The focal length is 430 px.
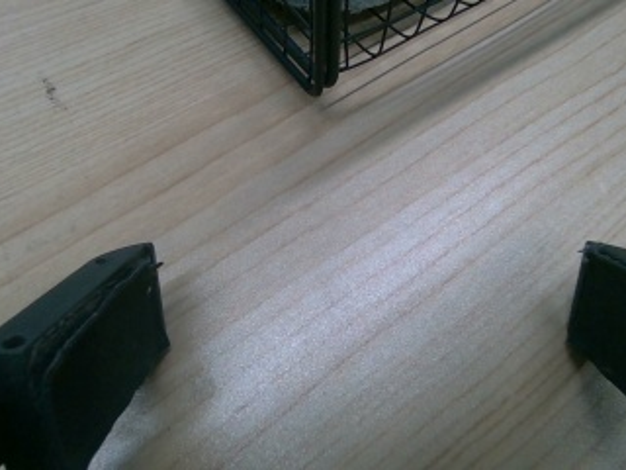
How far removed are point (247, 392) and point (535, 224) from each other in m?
0.083

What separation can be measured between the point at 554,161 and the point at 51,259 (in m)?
0.136

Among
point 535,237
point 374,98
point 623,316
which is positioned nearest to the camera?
point 623,316

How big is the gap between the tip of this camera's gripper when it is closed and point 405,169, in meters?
0.029

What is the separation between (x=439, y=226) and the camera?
0.109 meters

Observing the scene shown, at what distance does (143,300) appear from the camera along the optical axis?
0.077 m

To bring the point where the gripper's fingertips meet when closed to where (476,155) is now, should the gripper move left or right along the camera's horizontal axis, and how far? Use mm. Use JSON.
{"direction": "right", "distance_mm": 34}

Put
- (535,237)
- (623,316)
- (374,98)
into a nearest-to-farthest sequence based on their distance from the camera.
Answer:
(623,316)
(535,237)
(374,98)

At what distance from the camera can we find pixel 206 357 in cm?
9.6

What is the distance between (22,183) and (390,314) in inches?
4.12

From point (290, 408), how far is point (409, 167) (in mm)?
69

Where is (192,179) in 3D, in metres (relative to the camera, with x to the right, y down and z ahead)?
(-0.033, -0.015, 0.117)

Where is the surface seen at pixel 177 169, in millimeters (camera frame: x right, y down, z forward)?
(-38, -18, 118)

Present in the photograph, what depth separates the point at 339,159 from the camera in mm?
119

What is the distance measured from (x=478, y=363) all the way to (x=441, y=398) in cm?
1.2

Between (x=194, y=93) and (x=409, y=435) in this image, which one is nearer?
(x=409, y=435)

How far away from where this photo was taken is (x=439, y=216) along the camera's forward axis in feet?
0.362

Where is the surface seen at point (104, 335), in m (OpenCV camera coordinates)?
(-0.032, 0.016, 0.066)

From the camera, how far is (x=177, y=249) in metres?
0.108

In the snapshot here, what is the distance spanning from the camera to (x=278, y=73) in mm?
133

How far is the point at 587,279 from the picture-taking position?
7.9cm

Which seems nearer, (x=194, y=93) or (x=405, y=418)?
(x=405, y=418)

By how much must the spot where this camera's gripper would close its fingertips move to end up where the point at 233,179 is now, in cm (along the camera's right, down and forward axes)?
(-3.3, -2.3, 0.3)

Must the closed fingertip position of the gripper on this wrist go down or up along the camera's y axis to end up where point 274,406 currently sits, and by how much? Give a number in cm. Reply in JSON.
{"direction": "down", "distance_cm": 2.9}

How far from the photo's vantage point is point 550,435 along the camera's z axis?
8.8 cm

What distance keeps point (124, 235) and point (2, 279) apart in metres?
0.030

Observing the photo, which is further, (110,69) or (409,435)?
(110,69)
